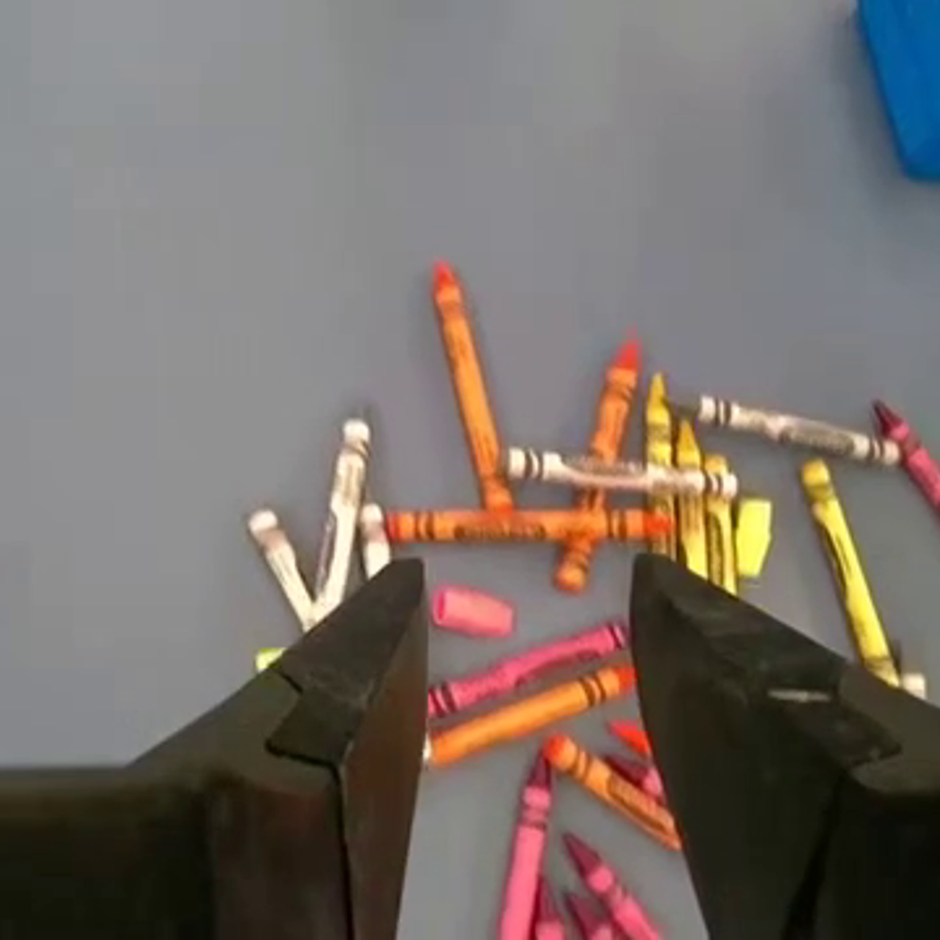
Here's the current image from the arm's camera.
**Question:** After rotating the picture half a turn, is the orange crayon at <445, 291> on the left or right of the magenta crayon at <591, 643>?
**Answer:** right

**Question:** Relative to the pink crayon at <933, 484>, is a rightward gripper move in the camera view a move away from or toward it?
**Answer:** toward

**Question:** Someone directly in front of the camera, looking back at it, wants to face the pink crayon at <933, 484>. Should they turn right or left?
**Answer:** left

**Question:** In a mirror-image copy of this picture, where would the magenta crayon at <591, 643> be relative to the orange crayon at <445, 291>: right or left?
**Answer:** left

